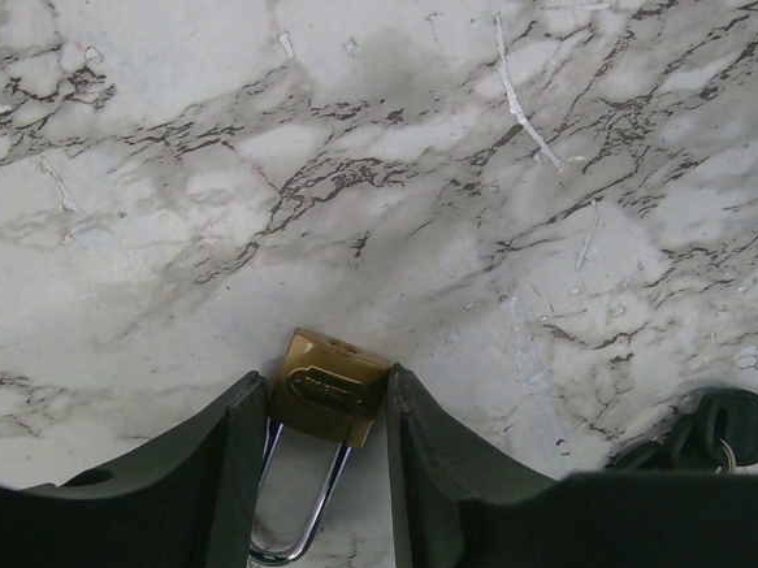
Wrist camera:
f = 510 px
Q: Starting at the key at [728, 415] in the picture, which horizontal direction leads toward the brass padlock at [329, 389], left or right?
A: left
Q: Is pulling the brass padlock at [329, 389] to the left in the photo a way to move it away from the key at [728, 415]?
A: yes
